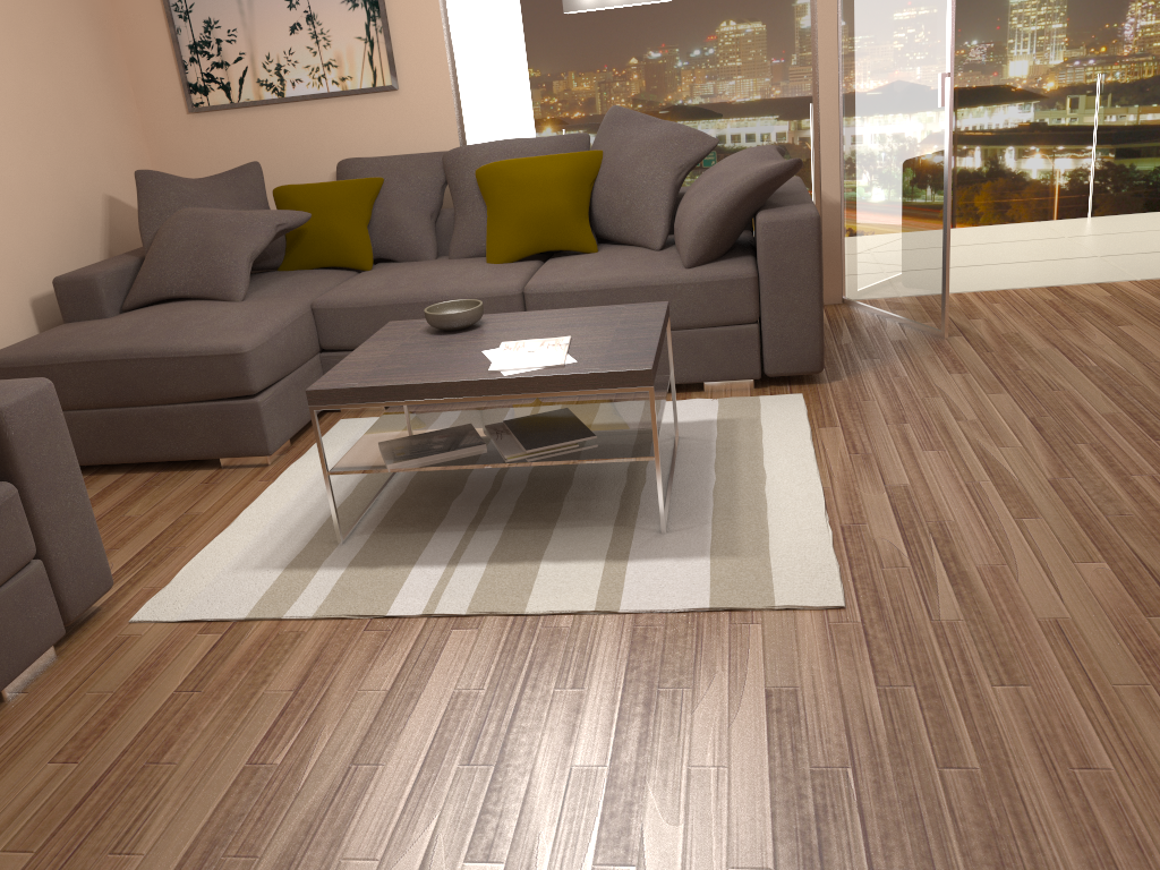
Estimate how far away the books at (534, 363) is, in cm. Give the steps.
Edges: (490, 363), (576, 362)
Real size ~ 28.3 cm
Size in the image = sqrt((576 - 490)**2 + (363 - 362)**2) = 86 px
Focal length ~ 1000 px
Distance = focal length * real size / size in the image = 1000 * 28.3 / 86 = 329.1 cm
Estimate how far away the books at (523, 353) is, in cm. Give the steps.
Edges: (482, 352), (569, 342)
Real size ~ 28.9 cm
Size in the image = sqrt((569 - 482)**2 + (352 - 342)**2) = 88 px
Distance = focal length * real size / size in the image = 1000 * 28.9 / 88 = 328.4 cm
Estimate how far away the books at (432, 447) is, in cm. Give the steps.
Edges: (382, 457), (482, 438)
Real size ~ 34.7 cm
Size in the image = sqrt((482 - 382)**2 + (457 - 438)**2) = 102 px
Distance = focal length * real size / size in the image = 1000 * 34.7 / 102 = 340.2 cm
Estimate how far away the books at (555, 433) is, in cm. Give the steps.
Edges: (504, 422), (595, 443)
Real size ~ 32.0 cm
Size in the image = sqrt((595 - 504)**2 + (443 - 422)**2) = 93 px
Distance = focal length * real size / size in the image = 1000 * 32.0 / 93 = 344.1 cm
